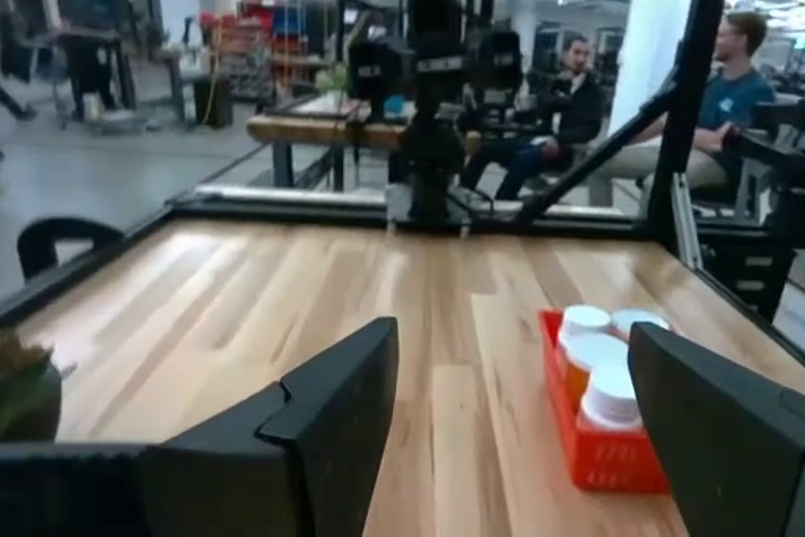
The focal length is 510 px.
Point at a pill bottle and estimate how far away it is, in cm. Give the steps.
Position in the image: (608, 404)
Opposite edges: (610, 362), (610, 429)
Size in the image = 429 − 362 = 67 px
True size ≈ 4.3 cm
Distance = focal length × true size ÷ size in the image = 510 × 4.3 ÷ 67 = 32.7 cm
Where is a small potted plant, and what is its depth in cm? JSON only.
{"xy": [18, 379], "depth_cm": 25.7}
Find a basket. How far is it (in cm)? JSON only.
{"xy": [613, 459], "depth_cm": 31.1}
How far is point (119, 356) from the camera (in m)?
0.412
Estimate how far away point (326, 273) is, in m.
0.594
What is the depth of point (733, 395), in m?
0.072
